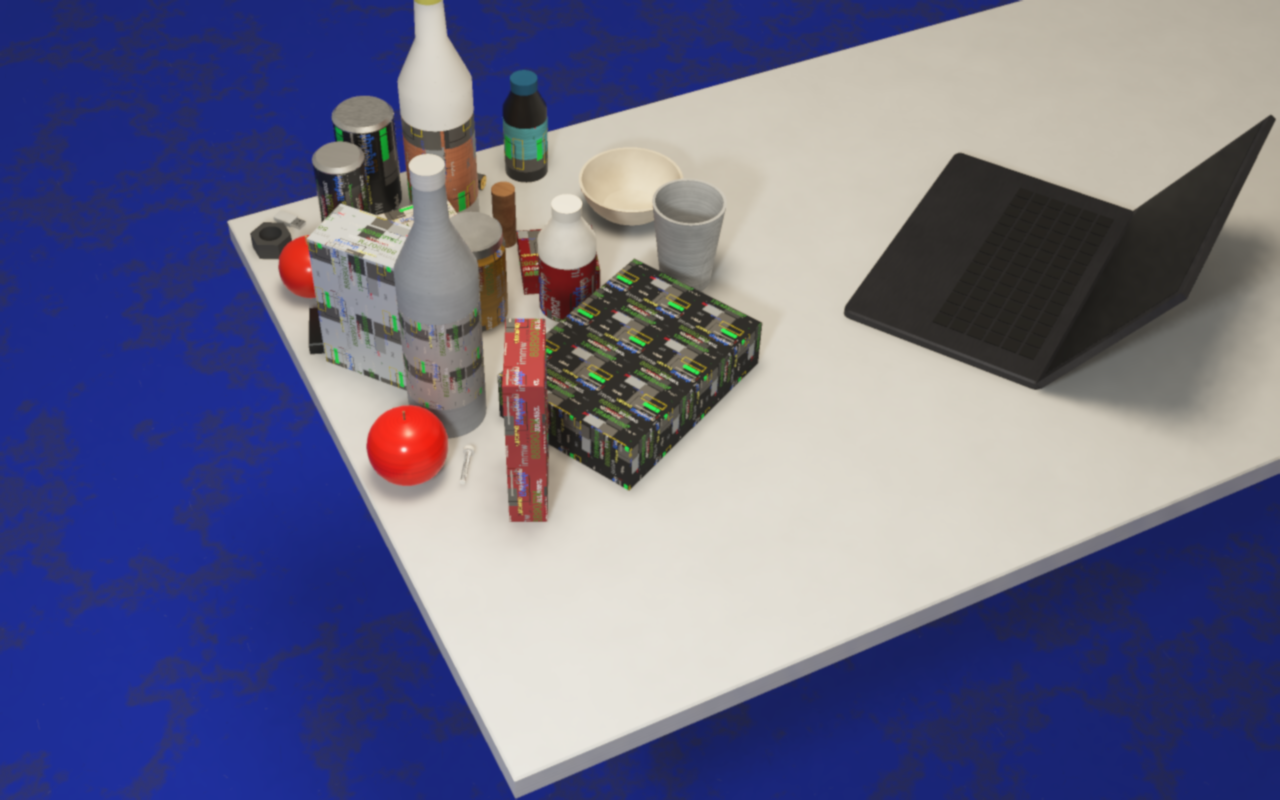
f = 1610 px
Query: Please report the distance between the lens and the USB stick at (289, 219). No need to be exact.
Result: ~178 centimetres
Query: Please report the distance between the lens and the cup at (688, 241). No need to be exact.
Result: ~165 centimetres
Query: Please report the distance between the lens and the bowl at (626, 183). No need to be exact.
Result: ~183 centimetres
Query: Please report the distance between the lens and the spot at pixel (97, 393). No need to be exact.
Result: ~263 centimetres
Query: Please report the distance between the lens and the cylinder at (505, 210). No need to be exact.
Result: ~172 centimetres
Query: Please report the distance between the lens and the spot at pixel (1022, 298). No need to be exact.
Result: ~170 centimetres
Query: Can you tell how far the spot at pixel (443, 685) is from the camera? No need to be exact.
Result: ~224 centimetres
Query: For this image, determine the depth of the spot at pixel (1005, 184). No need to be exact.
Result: ~184 centimetres
